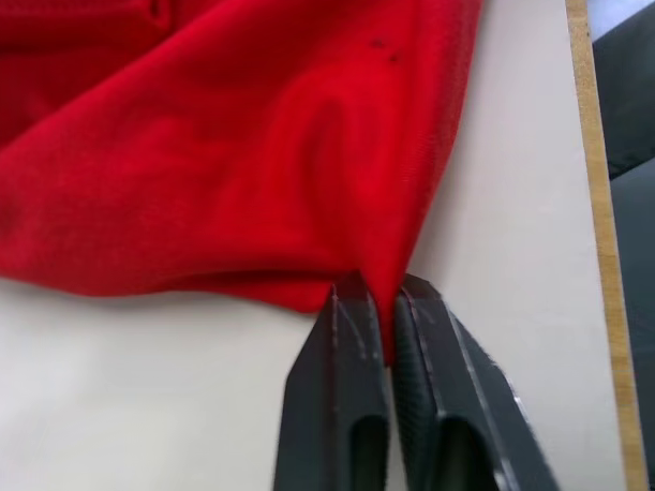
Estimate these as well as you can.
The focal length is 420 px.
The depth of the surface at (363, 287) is 0.08 m.
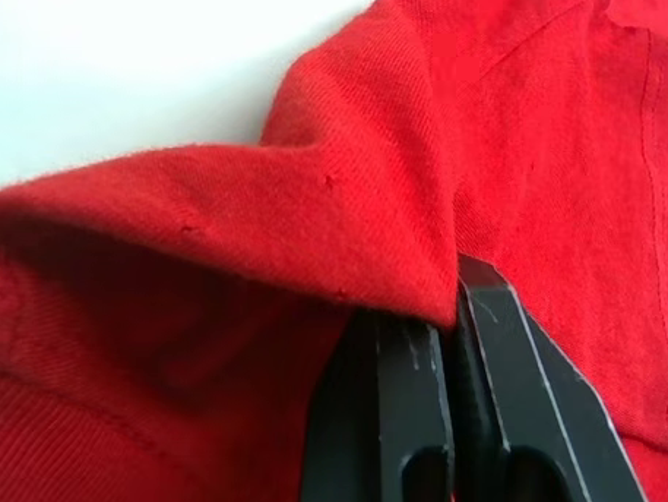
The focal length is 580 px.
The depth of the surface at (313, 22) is 0.13 m.
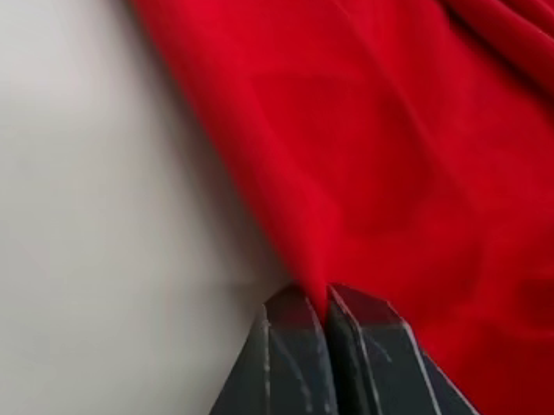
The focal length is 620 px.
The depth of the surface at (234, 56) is 0.12 m.
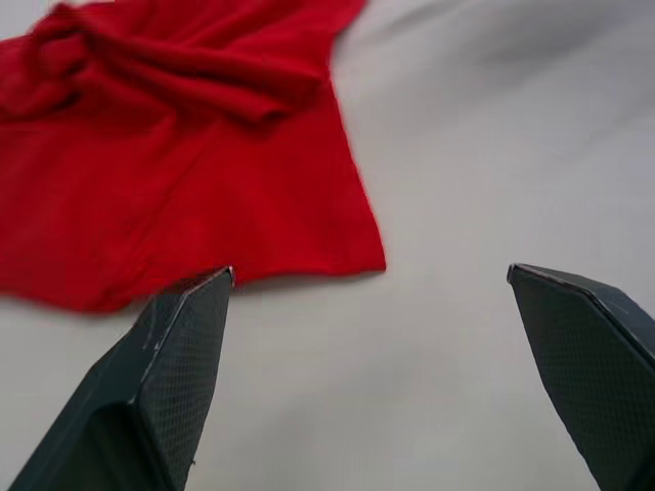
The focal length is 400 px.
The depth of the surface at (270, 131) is 0.24 m.
